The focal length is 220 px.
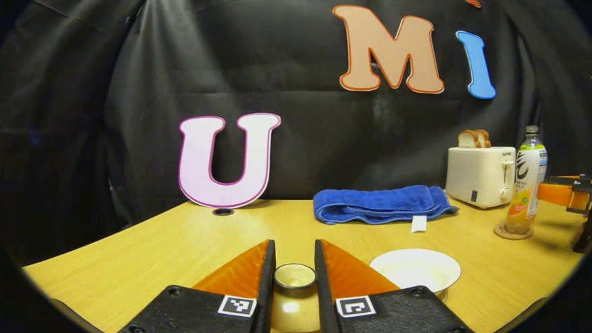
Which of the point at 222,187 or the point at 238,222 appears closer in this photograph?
the point at 238,222

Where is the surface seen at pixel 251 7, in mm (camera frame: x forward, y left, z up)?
(528, 153, 599)

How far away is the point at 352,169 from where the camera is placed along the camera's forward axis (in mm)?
650

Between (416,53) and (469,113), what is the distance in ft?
1.058

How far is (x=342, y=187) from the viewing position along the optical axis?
66.4 cm

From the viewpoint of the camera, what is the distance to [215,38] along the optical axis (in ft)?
1.875

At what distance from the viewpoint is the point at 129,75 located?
505 mm

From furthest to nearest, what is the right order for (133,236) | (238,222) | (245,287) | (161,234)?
(238,222), (161,234), (133,236), (245,287)

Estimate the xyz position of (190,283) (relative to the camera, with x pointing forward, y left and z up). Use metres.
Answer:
(0.207, 0.127, -0.166)

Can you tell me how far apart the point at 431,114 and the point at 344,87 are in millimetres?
316

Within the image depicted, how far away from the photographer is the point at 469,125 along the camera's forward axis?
1.951 ft

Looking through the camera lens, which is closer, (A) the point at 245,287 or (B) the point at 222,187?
(A) the point at 245,287

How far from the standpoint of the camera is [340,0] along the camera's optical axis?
50.5cm

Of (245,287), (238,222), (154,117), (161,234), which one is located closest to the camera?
(245,287)

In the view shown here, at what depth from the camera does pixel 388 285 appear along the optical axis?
0.274ft

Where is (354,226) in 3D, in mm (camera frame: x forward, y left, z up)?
(435, -124, -146)

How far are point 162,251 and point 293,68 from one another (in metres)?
0.610

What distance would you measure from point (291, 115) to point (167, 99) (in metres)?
0.414

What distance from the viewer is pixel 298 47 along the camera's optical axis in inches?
22.09

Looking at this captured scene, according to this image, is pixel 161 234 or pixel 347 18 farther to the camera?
pixel 347 18

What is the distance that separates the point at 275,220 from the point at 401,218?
0.929 ft

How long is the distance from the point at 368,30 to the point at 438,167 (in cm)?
56.0

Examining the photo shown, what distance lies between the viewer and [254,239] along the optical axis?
37.4cm
